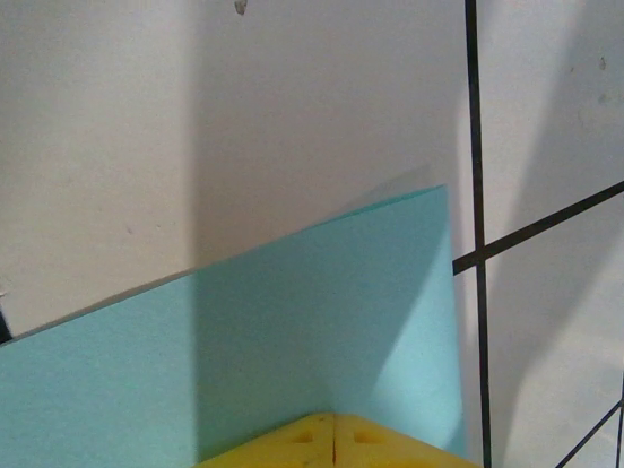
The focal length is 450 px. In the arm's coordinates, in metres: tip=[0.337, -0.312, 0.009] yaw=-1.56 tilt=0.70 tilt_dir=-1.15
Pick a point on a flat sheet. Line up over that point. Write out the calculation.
Flat sheet: at (245, 352)
Spot straight below the gripper: (326, 435)
Error right in the picture ≈ -0.018 m
Error up in the picture ≈ 0.023 m
Picture right, in the arm's axes = (cos(yaw), sin(yaw)) = (cos(-1.56), sin(-1.56)) = (0.011, -1.000)
Picture up, in the arm's axes = (-sin(yaw), cos(yaw)) = (1.000, 0.011)
Move = error right × picture right + error up × picture up = -0.018 × (0.011, -1.000) + 0.023 × (1.000, 0.011) = (0.023, 0.018) m
Target = tip + move = (0.337, -0.312) + (0.023, 0.018) = (0.360, -0.294) m
Length of the move = √(0.023² + 0.018²) = 0.029 m
Lined up already (within 0.02 m)? 0.029 ≥ 0.02, so no
